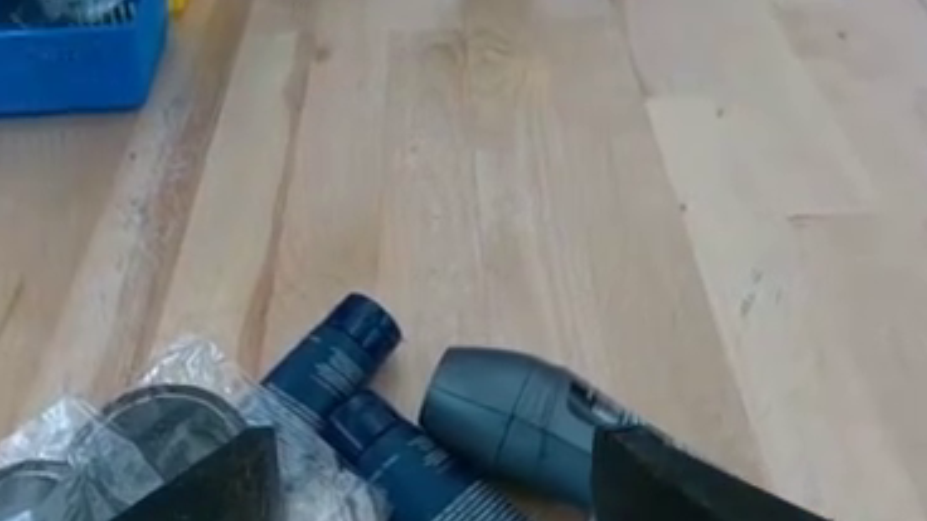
In the wrist-mounted camera's picture, how far above or below the tool's aim does the dark blue tube appear?
[A] down by 9.0 centimeters
[B] up by 9.0 centimeters

A

Is the small dark grey bottle on the left or right of the gripper as seen in the photo?
[A] left
[B] right

B

What's the approach distance from the fingertips to the dark blue tube?
[A] 13.5 centimeters
[B] 28.4 centimeters

A

What is the depth gap between the gripper fingertips and the small dark grey bottle, along the approach direction only?
[A] 13.7 centimeters
[B] 22.0 centimeters

A

